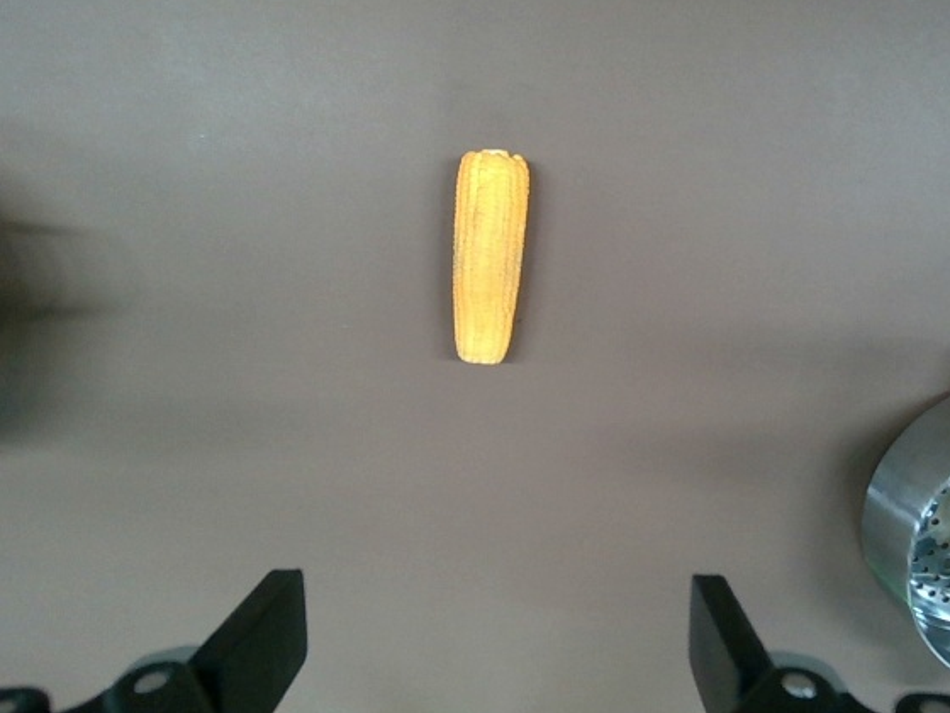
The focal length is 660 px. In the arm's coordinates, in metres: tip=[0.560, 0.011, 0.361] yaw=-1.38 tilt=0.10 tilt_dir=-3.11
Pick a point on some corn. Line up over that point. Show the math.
Corn: pixel (489, 253)
Spot straight below the gripper: (536, 329)
Gap right in the image ≈ -0.031 m
Gap up in the image ≈ 0.063 m
Image right, in the arm's axes = (cos(yaw), sin(yaw)) = (cos(-1.38), sin(-1.38)) = (0.190, -0.982)
Image up, in the arm's axes = (-sin(yaw), cos(yaw)) = (0.982, 0.190)
Move = gap right * image right + gap up * image up = -0.031 * (0.190, -0.982) + 0.063 * (0.982, 0.190) = (0.056, 0.042) m
Goal = tip + move = (0.560, 0.011) + (0.056, 0.042) = (0.616, 0.053) m
Distance to move = sqrt(0.056^2 + 0.042^2) = 0.070 m
Lined up already (within 0.02 m)? 0.070 >= 0.02, so no
